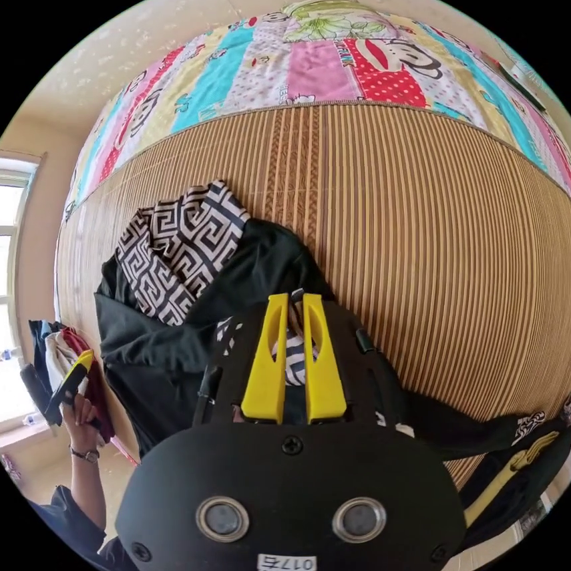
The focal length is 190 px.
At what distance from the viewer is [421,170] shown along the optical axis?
0.17 meters

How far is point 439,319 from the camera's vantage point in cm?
16.2

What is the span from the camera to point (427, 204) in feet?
0.54

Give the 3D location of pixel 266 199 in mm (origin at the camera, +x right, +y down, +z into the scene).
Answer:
(-23, -105, 215)

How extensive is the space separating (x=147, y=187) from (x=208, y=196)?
0.17 meters

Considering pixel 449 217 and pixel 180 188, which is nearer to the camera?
pixel 449 217

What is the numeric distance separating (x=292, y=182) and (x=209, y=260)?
138mm

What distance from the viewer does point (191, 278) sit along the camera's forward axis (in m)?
0.23

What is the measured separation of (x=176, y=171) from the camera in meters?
0.25

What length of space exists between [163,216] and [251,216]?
14.5cm

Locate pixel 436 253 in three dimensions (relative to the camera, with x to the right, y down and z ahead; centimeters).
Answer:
(16.4, -3.8, 16.4)

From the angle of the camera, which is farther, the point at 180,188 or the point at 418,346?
the point at 180,188

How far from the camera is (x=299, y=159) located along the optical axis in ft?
0.68

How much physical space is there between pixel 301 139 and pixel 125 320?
0.39 meters

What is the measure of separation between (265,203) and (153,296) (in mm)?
207

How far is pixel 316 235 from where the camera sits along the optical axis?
0.662 ft

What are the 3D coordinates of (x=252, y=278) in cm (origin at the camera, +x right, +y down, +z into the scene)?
(-3.8, -0.8, 21.1)

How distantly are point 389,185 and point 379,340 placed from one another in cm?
17.6

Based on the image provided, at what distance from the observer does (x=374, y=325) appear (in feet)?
0.60

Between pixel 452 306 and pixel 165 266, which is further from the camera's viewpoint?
pixel 165 266

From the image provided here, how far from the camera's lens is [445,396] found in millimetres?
154
